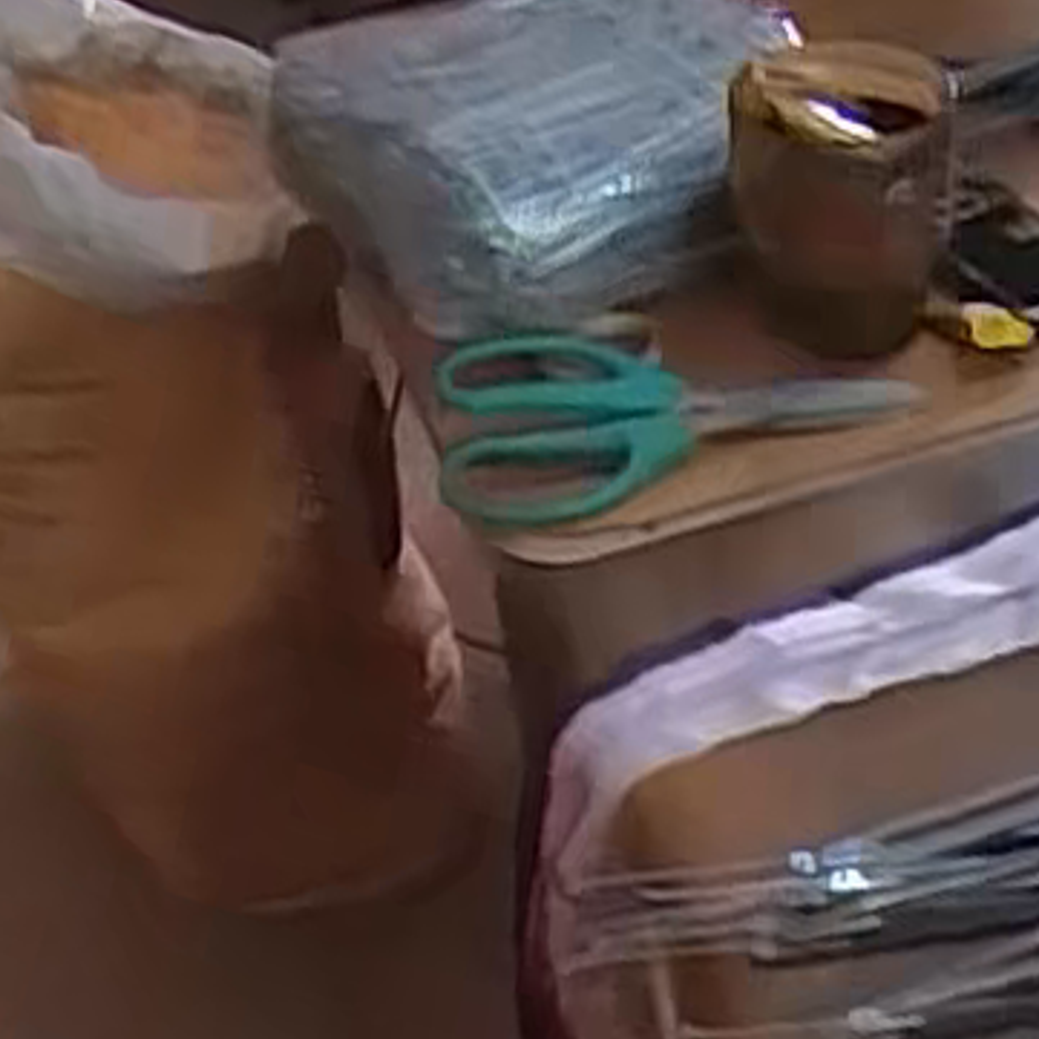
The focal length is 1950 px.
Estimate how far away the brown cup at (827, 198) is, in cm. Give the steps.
Edge pixels: (841, 40), (841, 358)
Actual size across the view: about 12.7 cm
Size in pixels = 358 - 40 = 318 px
Distance = focal length * actual size / size in pixels = 1950 * 12.7 / 318 = 77.9 cm
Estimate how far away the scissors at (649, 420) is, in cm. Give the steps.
Edge pixels: (452, 426), (917, 398)
Actual size across the view: about 17.7 cm
Size in pixels = sqrt((917 - 452)^2 + (426 - 398)^2) = 466 px
Distance = focal length * actual size / size in pixels = 1950 * 17.7 / 466 = 74.1 cm
